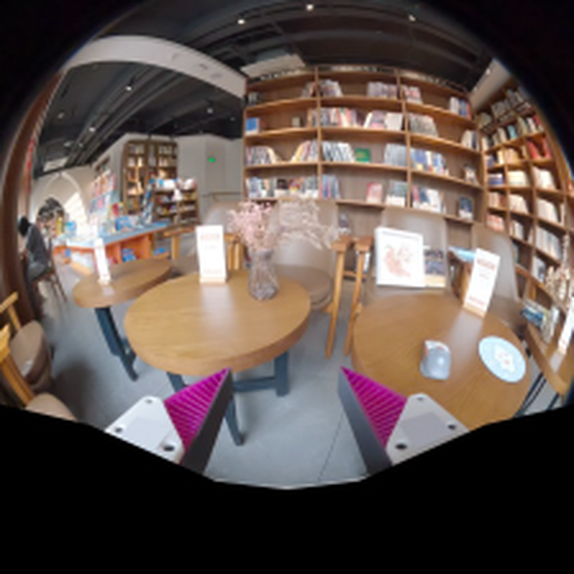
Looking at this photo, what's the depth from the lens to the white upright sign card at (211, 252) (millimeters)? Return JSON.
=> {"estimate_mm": 786}
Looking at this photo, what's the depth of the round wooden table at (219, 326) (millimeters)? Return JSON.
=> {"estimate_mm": 529}
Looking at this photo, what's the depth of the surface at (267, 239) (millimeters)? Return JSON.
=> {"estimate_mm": 609}
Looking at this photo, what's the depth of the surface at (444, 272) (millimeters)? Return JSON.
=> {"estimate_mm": 1016}
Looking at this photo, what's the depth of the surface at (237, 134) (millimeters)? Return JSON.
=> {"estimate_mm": 4543}
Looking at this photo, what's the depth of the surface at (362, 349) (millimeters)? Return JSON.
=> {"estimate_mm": 457}
